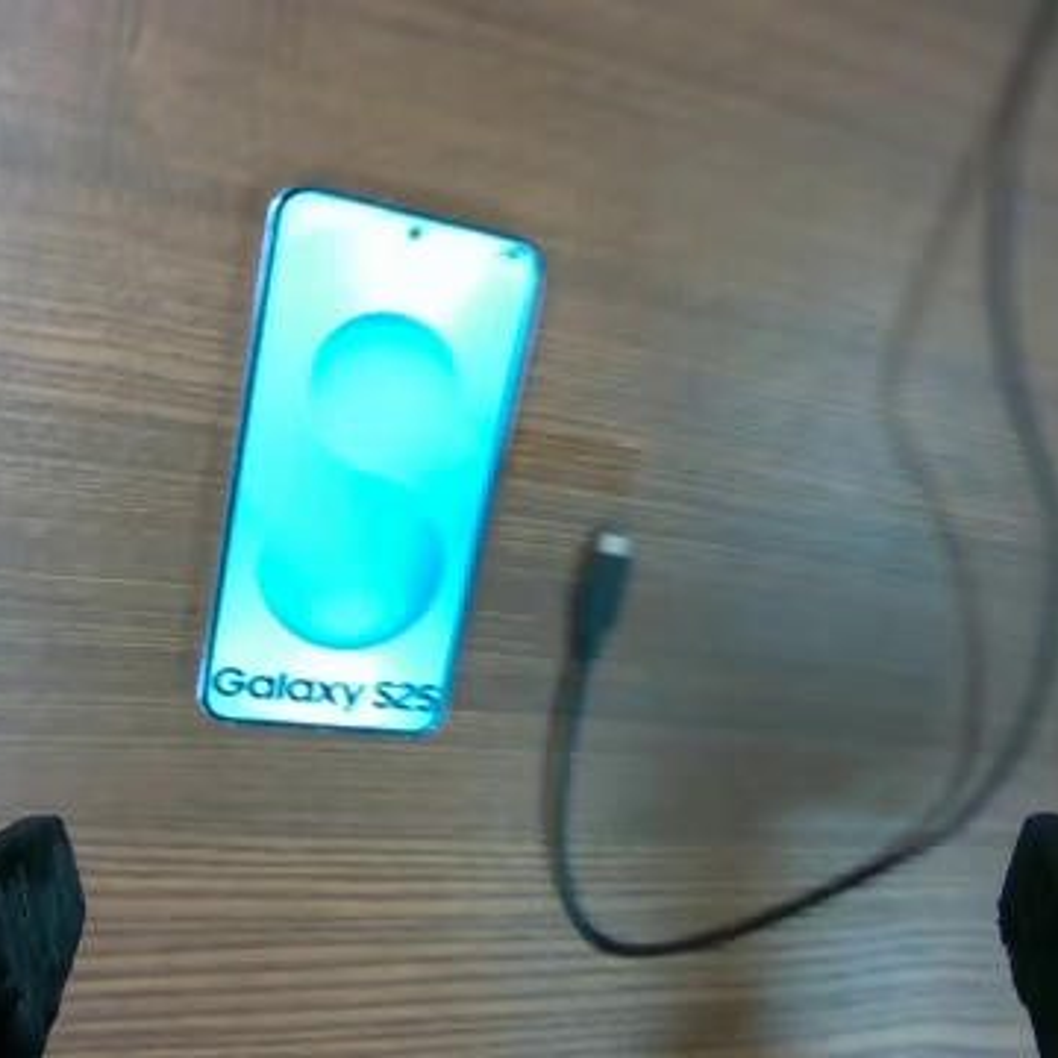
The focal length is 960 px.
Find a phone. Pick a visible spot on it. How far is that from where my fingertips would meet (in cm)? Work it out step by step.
Where the fingertips would meet: at (537, 869), depth ≈ 9.5 cm
Phone: at (401, 292), depth ≈ 24.9 cm
Ahead = object depth − fingertip depth = 24.9 − 9.5 = 15.4 cm
Right of the fingertips ≈ -3.7 cm
Down from the fingertips ≈ -9.7 cm
Straight-line distance = √(ahead² + right² + down²) = √(15.4² + (-3.7)² + (-9.7)²) = 18.6 cm
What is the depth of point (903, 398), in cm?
31.7
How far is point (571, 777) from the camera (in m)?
0.319
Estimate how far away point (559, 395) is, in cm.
27.9
